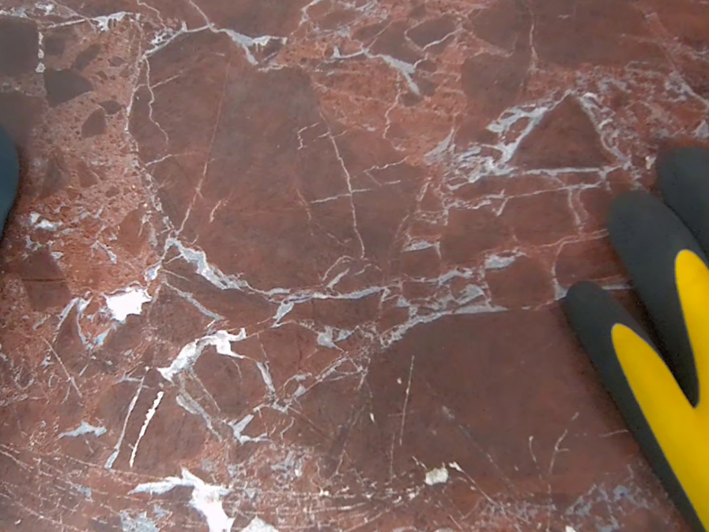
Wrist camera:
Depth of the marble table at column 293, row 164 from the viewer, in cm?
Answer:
27
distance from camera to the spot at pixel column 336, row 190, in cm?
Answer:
26
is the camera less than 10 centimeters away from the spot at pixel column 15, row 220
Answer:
Nope
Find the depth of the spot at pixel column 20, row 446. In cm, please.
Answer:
22
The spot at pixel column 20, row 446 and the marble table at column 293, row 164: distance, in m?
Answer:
0.18
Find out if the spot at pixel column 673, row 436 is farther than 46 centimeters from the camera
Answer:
Nope
